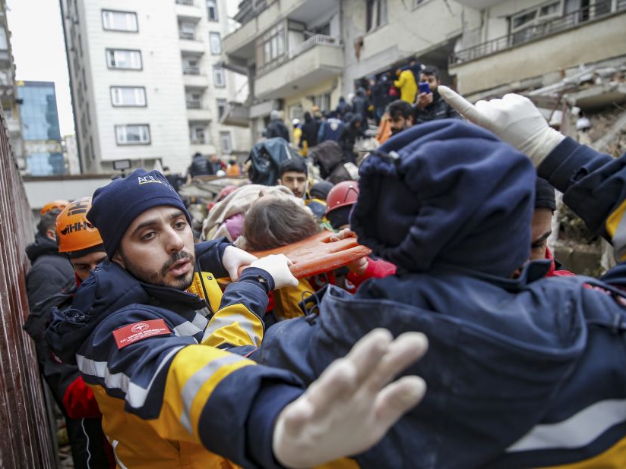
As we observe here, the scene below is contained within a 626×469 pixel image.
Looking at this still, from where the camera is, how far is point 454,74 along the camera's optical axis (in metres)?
13.7

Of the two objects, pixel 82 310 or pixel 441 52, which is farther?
pixel 441 52

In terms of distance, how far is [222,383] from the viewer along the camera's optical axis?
961mm

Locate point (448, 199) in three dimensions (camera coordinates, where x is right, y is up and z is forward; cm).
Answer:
(30, 8, 86)

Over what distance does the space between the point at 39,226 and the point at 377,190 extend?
13.9 ft

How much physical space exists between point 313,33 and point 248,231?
24333 mm

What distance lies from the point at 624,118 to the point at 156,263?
9.01 m

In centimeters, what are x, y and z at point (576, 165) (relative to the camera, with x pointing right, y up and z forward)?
(92, 24, 137)

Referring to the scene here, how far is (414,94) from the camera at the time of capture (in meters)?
10.9

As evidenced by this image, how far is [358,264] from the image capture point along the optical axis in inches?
82.3

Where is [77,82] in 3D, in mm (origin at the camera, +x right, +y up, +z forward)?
(-22594, 14593, 37559)

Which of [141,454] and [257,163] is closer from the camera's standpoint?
[141,454]

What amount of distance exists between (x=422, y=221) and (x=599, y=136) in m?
8.71

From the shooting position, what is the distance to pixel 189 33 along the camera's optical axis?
1356 inches

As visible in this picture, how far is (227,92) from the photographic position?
36.3m

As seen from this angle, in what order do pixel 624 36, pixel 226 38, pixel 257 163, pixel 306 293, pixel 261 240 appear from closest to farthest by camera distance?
pixel 306 293 < pixel 261 240 < pixel 257 163 < pixel 624 36 < pixel 226 38

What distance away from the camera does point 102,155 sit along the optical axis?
29.0 metres

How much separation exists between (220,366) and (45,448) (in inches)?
83.1

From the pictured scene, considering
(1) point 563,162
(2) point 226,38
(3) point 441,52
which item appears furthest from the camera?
(2) point 226,38

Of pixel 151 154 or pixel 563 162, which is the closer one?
pixel 563 162

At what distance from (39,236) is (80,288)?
2.85 meters

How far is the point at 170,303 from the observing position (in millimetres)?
1680

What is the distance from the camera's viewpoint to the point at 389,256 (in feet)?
3.15
